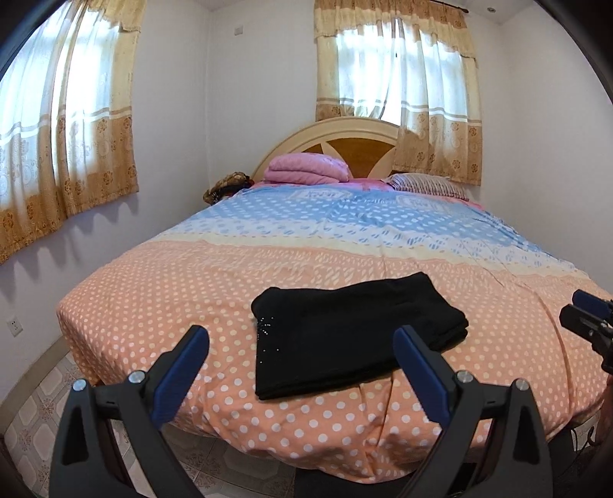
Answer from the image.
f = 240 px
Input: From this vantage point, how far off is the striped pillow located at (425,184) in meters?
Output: 1.431
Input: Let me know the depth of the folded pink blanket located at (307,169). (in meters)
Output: 1.500
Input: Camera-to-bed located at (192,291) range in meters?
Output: 0.412
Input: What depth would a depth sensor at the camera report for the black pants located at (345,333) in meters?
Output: 0.274
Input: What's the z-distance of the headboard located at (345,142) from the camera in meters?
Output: 1.722
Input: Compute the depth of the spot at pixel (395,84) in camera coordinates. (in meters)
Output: 1.390
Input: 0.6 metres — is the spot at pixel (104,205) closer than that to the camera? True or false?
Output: False
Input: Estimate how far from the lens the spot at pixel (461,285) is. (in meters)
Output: 0.396
